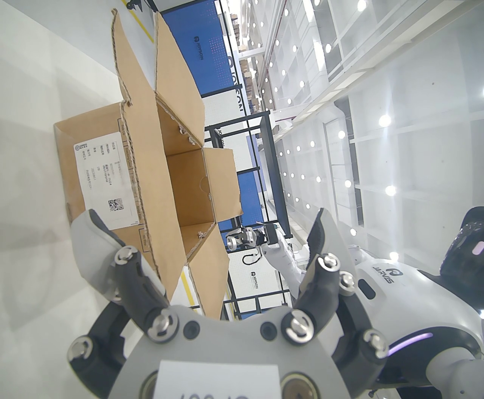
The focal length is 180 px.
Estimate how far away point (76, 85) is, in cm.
29.7
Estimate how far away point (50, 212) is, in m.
0.219
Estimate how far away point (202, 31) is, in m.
2.804
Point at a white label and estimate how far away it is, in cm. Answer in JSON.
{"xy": [103, 172], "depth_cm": 24.2}
